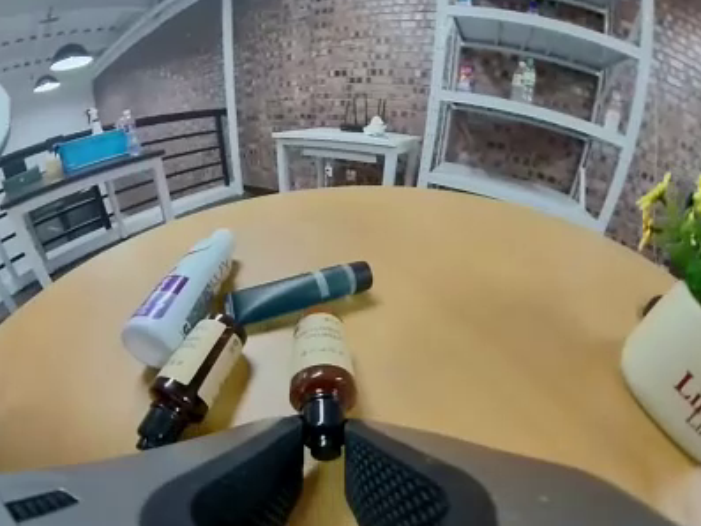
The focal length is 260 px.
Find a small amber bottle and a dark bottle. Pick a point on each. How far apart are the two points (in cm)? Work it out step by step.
Small amber bottle: at (322, 387), depth ≈ 11.2 cm
Dark bottle: at (184, 390), depth ≈ 10.8 cm
Difference across the image ≈ 6.2 cm
Depth difference = 11.2 - 10.8 = 0.4 cm
Total distance = √(difference across the image² + depth difference²) = √(6.2² + 0.4²) = 6.2 cm
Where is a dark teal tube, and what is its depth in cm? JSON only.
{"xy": [286, 295], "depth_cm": 18.4}
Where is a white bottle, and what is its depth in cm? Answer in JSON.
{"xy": [184, 293], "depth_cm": 15.4}
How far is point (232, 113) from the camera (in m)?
2.518
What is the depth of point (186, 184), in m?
2.740
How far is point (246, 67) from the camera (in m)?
2.265
